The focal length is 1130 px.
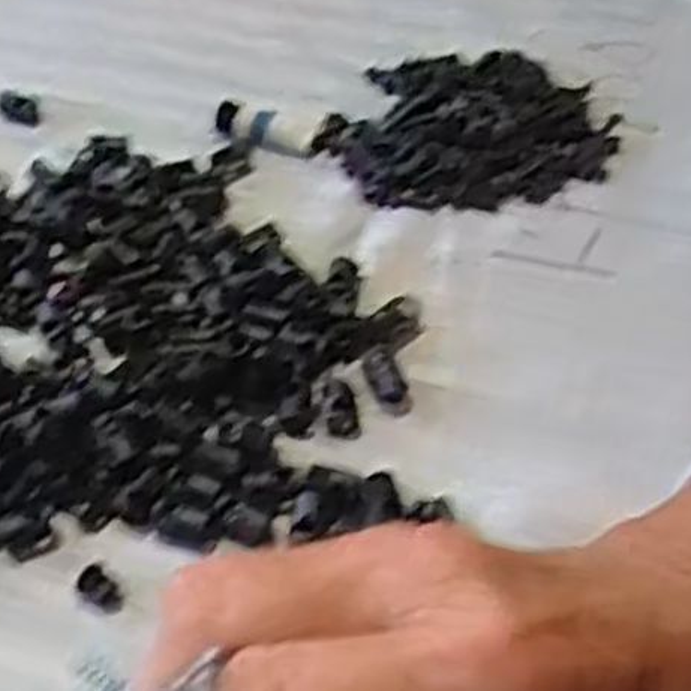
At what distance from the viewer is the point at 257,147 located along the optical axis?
512 millimetres

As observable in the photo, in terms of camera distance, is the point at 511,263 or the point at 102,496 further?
the point at 511,263

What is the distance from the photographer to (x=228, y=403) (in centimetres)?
40.5

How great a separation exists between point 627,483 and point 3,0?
42.4 centimetres

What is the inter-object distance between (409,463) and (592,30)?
0.259 meters

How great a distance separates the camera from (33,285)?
1.472ft

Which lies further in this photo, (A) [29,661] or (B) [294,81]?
(B) [294,81]

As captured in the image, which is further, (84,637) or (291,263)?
(291,263)

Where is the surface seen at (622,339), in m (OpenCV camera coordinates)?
(0.103, -0.002, 0.431)

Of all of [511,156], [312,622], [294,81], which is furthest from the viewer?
[294,81]

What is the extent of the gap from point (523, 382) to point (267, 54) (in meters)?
0.235

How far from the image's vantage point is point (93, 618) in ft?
1.178

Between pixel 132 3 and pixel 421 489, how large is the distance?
1.121 ft

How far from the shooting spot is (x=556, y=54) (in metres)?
0.536

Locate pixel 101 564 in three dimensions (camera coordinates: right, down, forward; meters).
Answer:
(-0.082, 0.073, 0.371)

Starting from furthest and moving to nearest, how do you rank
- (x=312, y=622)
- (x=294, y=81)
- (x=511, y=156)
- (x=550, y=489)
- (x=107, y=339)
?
1. (x=294, y=81)
2. (x=511, y=156)
3. (x=107, y=339)
4. (x=550, y=489)
5. (x=312, y=622)

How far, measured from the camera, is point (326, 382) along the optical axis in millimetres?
419

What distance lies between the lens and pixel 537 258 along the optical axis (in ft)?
1.506

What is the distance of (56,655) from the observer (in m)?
0.350

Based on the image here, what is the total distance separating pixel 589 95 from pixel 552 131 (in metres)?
0.036

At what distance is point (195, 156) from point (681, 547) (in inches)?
12.47

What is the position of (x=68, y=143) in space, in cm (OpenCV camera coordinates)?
(-12.9, -9.3, 51.7)

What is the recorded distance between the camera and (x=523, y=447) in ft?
1.313
